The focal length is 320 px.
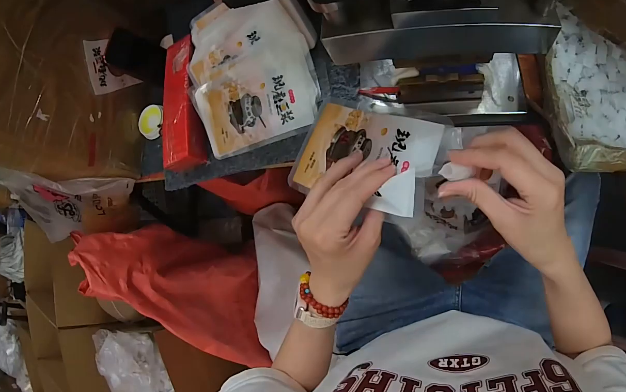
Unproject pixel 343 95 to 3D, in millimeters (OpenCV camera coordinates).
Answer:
(38, -136, 416)

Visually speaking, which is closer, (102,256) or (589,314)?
(589,314)

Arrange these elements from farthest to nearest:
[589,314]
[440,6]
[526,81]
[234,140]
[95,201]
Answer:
[95,201] → [234,140] → [526,81] → [589,314] → [440,6]

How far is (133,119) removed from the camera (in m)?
0.531

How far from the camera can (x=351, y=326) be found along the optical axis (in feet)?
1.639

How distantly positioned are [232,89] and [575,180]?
0.611 m

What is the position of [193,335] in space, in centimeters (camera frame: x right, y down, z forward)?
(-26.7, 29.4, 60.2)

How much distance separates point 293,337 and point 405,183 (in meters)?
0.230

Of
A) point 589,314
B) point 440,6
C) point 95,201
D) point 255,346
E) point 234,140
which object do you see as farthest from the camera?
point 255,346

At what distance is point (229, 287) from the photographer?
808mm

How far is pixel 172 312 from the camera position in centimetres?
54.7

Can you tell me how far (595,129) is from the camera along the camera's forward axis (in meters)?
0.259

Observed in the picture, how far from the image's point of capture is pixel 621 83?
0.234 m

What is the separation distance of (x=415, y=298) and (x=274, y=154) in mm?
316

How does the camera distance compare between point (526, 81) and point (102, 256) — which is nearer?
point (526, 81)

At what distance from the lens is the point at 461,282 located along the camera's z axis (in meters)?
0.483

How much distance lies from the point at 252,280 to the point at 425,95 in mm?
772

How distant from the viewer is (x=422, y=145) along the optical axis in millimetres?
252

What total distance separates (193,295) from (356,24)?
608mm

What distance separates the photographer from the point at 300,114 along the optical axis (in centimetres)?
43.3

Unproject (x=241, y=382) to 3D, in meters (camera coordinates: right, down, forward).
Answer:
(-0.092, 0.211, 0.315)

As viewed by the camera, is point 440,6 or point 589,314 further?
point 589,314

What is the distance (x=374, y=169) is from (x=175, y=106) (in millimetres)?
363
